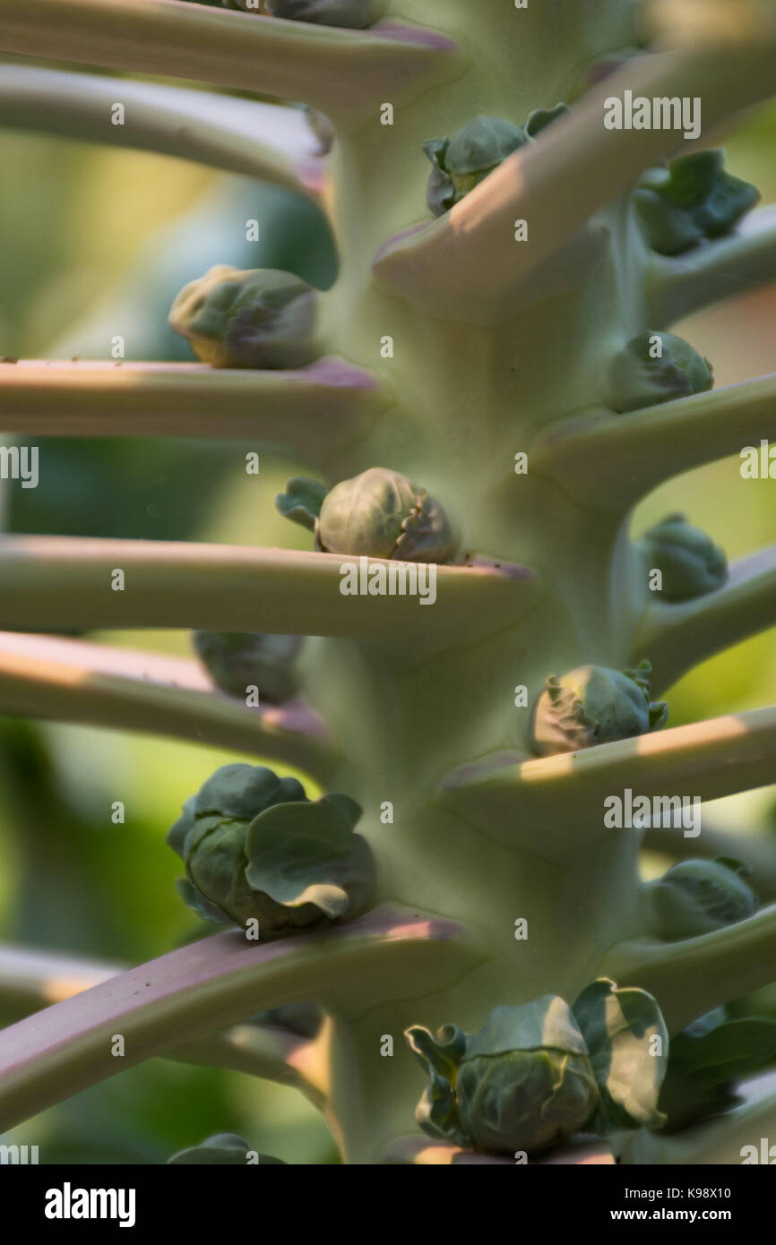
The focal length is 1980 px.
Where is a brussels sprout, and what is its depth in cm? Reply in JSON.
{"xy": [545, 1072], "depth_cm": 32.7}
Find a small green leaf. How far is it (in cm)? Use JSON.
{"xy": [625, 1053], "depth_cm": 33.8}
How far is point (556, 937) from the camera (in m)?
0.372
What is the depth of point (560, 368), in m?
0.377
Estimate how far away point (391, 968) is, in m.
0.362
